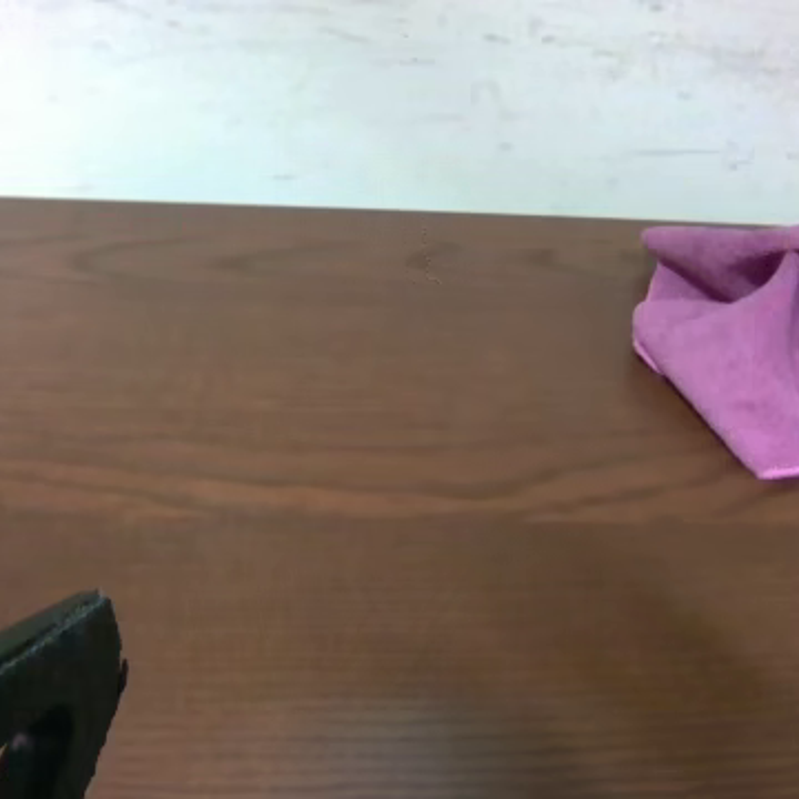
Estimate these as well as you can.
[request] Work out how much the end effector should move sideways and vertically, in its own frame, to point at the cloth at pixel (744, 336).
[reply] Go 151 mm right and 62 mm down.
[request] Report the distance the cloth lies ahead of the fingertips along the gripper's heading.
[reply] Looks like 300 mm.
